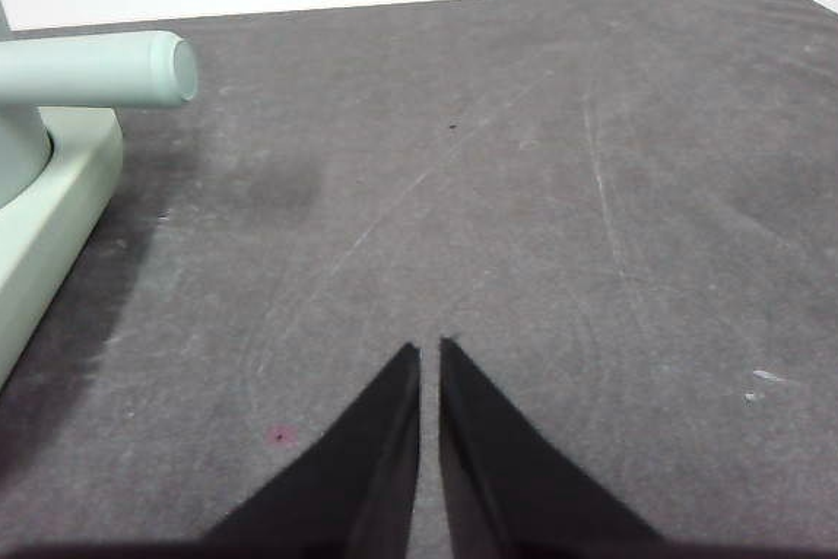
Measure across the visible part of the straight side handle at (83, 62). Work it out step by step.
Actual size ≈ 2.8 cm
Edges: (83, 35), (83, 105)
Apparent size = 105 − 35 = 70 px
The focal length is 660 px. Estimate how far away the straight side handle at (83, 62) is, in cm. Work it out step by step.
Depth = focal length × actual size ÷ apparent size = 660 × 2.8 ÷ 70 = 26.4 cm
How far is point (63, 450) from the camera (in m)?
0.246
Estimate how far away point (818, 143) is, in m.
0.411
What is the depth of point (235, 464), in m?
0.239
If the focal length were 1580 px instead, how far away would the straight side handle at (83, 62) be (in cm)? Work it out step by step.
Depth = focal length × actual size ÷ apparent size = 1580 × 2.8 ÷ 70 = 63.2 cm
